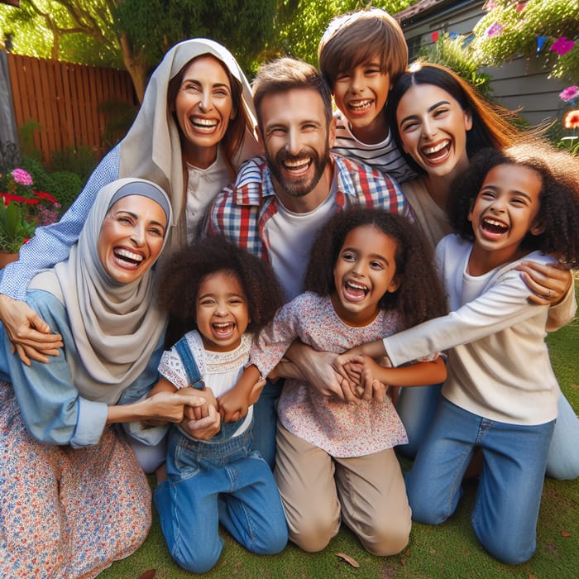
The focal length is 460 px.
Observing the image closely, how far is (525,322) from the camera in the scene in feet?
7.11

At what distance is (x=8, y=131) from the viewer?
6.23 metres

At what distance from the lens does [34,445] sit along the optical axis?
2010mm

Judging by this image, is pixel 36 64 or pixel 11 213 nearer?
pixel 11 213

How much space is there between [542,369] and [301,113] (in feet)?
5.66

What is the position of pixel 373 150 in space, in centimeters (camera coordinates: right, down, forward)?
(51, -84, 280)

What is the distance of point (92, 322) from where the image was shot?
2020 mm

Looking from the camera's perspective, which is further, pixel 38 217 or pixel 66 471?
pixel 38 217

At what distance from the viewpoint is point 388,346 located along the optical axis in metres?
2.12

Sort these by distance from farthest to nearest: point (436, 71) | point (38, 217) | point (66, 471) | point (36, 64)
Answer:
point (36, 64) → point (38, 217) → point (436, 71) → point (66, 471)

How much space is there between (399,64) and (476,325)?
1.62 meters

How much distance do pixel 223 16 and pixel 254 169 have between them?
5404mm

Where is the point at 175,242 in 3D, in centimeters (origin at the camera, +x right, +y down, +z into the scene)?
(-65, -27, 267)

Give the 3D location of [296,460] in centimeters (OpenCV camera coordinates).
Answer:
(3, 83, 226)

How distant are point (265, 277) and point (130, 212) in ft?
2.28

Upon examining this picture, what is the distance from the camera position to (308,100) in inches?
94.9

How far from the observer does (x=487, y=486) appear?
2.22m

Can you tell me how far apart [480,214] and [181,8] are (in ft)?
20.4

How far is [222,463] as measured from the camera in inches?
86.4

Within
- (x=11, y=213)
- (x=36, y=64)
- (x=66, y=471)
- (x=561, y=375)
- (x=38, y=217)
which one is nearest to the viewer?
(x=66, y=471)

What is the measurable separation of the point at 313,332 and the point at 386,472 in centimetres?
77

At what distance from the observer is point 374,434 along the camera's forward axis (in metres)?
2.28

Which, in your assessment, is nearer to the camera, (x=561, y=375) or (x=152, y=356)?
(x=152, y=356)
